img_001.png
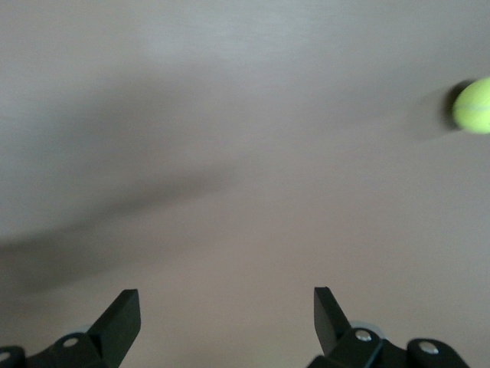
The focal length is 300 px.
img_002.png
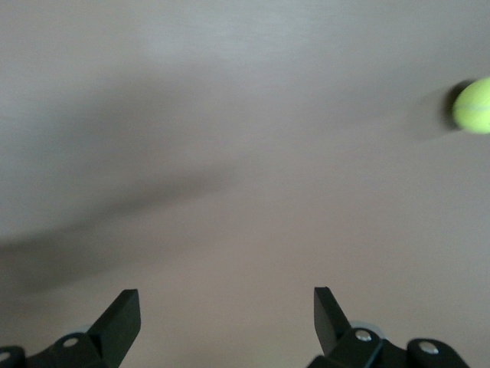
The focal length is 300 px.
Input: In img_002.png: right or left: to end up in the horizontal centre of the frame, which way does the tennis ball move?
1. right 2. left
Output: 2.
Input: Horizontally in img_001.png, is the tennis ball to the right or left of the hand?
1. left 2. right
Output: 2.
